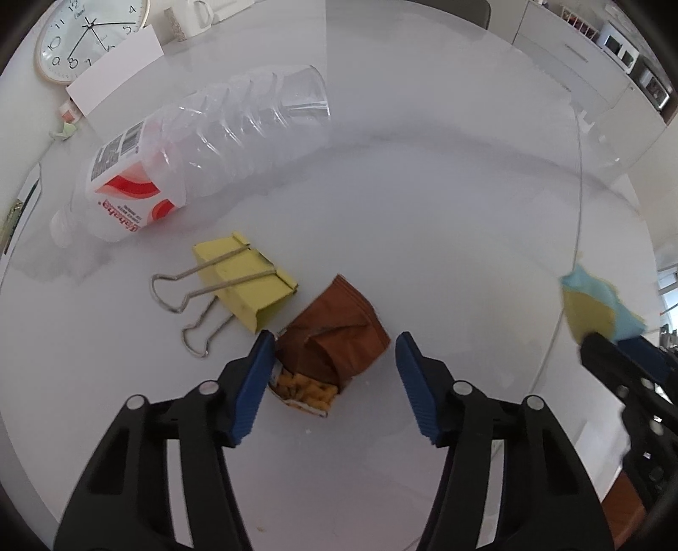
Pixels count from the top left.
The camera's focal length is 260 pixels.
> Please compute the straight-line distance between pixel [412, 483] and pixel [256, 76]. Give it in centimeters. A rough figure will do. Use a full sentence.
A string stretched from pixel [412, 483] to pixel [256, 76] would measure 25 centimeters.
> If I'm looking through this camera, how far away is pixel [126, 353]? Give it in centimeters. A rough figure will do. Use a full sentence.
The estimated depth of pixel [126, 353] from the camera is 12 centimeters.
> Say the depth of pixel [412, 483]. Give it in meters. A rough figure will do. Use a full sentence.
Measured from the camera, pixel [412, 483] is 0.10 meters away.
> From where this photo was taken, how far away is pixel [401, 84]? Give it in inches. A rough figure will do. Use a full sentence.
In camera coordinates, pixel [401, 84] has a depth of 8 inches.
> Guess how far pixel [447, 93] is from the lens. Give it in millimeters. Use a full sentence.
The distance between the lens and pixel [447, 93] is 195 millimeters.
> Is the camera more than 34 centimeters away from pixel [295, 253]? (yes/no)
No
